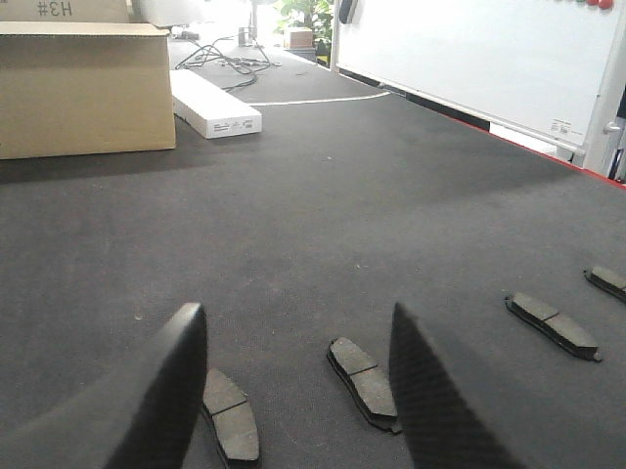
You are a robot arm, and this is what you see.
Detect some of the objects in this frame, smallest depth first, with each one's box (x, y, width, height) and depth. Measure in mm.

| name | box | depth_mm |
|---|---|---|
| gray brake pad | [203, 368, 57, 100] | 404 |
| gray brake pad | [327, 337, 74, 97] | 440 |
| gray brake pad | [505, 293, 98, 69] | 523 |
| gray brake pad | [584, 267, 42, 36] | 599 |
| brown cardboard box | [0, 21, 175, 137] | 906 |
| whiteboard | [337, 0, 289, 148] | 1120 |
| white long box | [170, 70, 92, 69] | 1131 |
| black cable | [175, 35, 105, 57] | 2205 |

